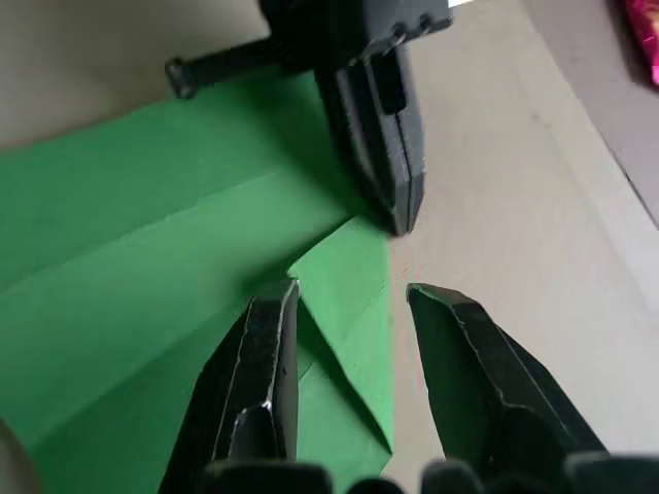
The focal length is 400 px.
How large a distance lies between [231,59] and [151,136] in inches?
1.45

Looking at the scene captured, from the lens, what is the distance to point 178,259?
12.7cm

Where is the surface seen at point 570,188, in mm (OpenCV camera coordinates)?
(129, -30, 213)

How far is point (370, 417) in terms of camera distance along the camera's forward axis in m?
0.134

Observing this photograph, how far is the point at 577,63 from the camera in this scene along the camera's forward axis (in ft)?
0.813

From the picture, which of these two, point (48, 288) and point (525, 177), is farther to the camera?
point (525, 177)

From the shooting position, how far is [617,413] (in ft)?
0.576

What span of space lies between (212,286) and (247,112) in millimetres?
68

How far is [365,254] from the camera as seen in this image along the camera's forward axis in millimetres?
155

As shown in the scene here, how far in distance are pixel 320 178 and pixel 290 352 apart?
0.299 feet

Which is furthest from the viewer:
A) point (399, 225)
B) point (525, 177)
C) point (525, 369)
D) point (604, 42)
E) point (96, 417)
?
point (604, 42)

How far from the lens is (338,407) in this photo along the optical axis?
13.1 cm

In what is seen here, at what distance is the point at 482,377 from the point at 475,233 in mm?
123

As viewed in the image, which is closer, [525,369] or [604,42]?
[525,369]

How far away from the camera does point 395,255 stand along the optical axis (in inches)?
6.29

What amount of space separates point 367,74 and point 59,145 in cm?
10.0

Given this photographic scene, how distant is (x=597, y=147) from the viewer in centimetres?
22.8

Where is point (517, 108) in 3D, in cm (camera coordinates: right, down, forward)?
(10.0, -7.3, 21.3)

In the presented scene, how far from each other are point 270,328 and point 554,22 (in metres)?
0.282

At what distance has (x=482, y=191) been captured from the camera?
7.33 inches

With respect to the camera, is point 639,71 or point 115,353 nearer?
point 115,353

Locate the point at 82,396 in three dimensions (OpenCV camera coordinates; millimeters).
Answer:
(-66, 41, 107)

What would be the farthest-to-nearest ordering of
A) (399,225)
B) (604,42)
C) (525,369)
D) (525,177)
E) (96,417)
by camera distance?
(604,42), (525,177), (399,225), (96,417), (525,369)
